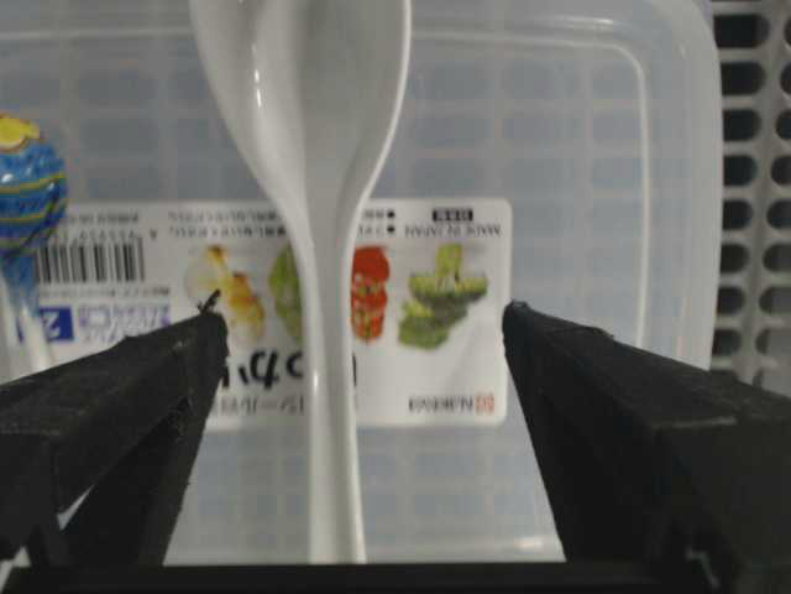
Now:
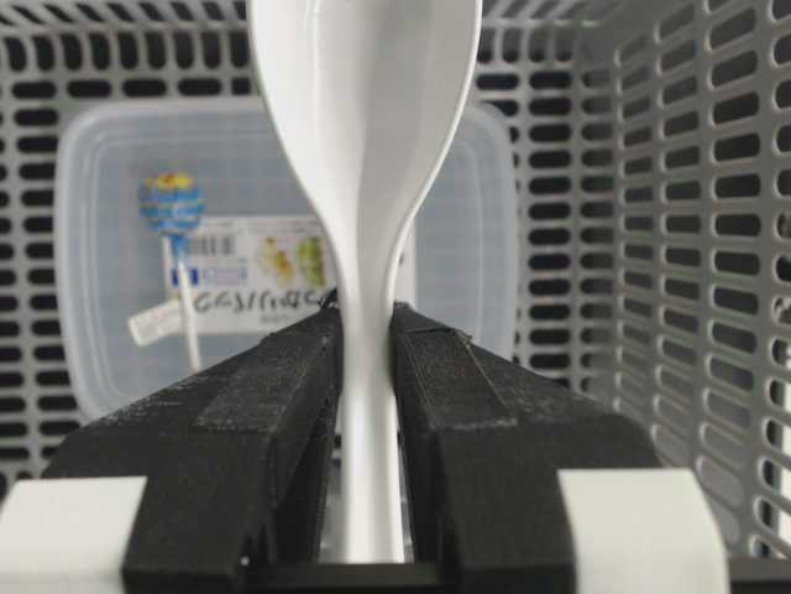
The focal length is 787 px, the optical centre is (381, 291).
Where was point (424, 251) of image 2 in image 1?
[530, 272]
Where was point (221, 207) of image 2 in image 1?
[112, 183]
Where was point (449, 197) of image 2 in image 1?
[585, 160]
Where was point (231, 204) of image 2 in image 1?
[132, 178]
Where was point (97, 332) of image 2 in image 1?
out of view
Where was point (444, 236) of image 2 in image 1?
[571, 242]
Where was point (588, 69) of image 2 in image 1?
out of view
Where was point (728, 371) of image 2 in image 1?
out of view
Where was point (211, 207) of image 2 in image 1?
[91, 183]
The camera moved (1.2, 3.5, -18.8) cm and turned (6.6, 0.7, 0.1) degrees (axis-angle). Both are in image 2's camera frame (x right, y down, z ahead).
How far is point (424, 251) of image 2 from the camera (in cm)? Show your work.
Same point in image 1: (530, 272)
Lens distortion: small
With the camera's turn undone = (530, 272) rotated by (-6.6, -0.7, -0.1) degrees = (521, 363)
Disparity in y = 363 − 251 = 112 px
Pixels from centre = 363 − 291 = 72 px
Depth = (focal length × move down − pixels from centre × move ahead) ÷ disparity = (787 × 3.5 − 72 × (-18.8)) ÷ 112 = (2754.5 − (-1353.6)) ÷ 112 = 4108.1 ÷ 112 = 36.7 cm
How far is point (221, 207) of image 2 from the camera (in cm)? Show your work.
Same point in image 1: (112, 183)
Lens distortion: small
With the camera's turn undone = (112, 183) rotated by (-6.6, -0.7, -0.1) degrees = (104, 275)
Disparity in x = 104 − 221 = -117 px
Pixels from centre = 104 − 381 = -277 px
Depth = (focal length × move right − pixels from centre × move ahead) ÷ disparity = (787 × 1.2 − (-277) × (-18.8)) ÷ (-117) = (944.4 − 5207.6) ÷ (-117) = -4263.2 ÷ (-117) = 36.4 cm
